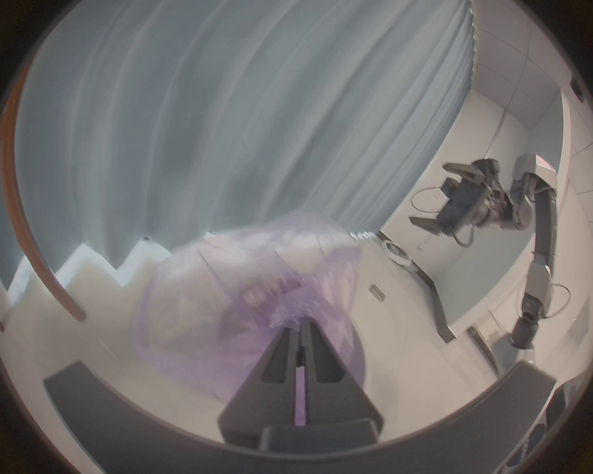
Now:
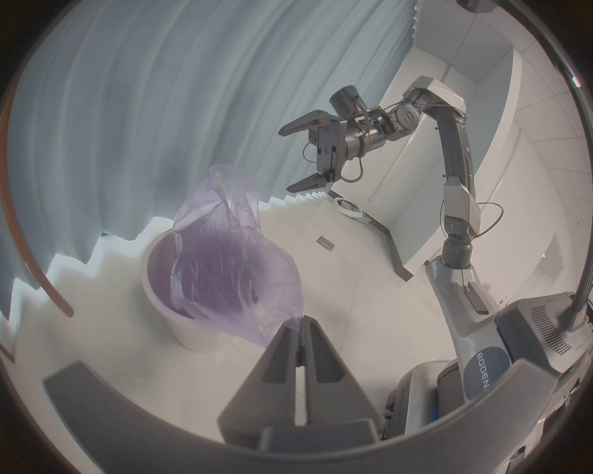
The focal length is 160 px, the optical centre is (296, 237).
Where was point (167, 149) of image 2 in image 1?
[243, 164]
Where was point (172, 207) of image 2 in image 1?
[231, 227]
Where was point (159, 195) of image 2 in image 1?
[221, 212]
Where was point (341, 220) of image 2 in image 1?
[389, 266]
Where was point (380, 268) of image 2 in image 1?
[424, 327]
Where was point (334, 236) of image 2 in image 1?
[384, 285]
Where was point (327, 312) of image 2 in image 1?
[376, 375]
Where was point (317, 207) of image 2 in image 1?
[364, 247]
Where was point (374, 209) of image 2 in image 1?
[422, 259]
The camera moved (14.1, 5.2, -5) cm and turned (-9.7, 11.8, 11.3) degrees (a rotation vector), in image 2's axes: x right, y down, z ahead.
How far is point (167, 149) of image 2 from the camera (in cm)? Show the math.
In image 1: (243, 164)
Lens distortion: too large to triangulate
Depth ≈ 37.6 cm
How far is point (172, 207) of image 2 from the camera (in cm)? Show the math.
In image 1: (231, 227)
Lens distortion: too large to triangulate
Depth ≈ 49.7 cm
